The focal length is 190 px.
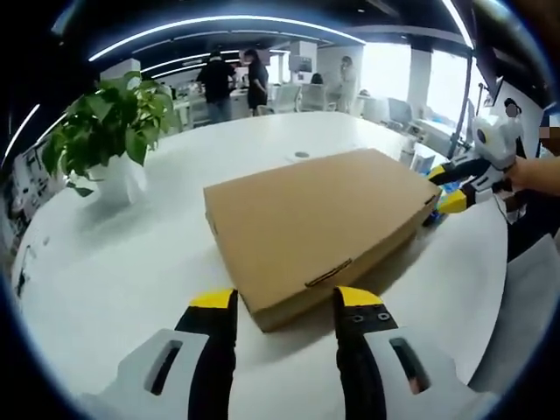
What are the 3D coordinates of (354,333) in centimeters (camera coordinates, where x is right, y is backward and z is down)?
(2.6, -5.6, 4.9)

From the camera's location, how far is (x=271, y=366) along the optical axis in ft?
0.429

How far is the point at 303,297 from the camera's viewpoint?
121 mm

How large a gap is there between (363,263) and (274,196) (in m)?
0.107

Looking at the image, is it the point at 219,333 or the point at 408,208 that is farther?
the point at 408,208

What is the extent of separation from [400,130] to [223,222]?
284.7 centimetres

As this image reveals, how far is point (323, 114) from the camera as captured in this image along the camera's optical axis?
1010mm

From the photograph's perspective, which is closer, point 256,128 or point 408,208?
point 408,208

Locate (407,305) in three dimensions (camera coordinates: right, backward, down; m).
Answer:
(0.150, -0.170, 0.121)

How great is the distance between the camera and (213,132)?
0.708 m

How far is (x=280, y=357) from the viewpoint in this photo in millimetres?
139

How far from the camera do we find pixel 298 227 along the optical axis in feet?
0.500

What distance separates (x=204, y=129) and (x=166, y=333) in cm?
92.1

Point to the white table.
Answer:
(132,289)

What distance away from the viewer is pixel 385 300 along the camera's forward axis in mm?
181

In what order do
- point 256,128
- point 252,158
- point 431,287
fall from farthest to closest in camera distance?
point 256,128
point 252,158
point 431,287

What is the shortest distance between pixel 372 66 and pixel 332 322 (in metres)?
5.916

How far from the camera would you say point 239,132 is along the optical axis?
2.226 feet
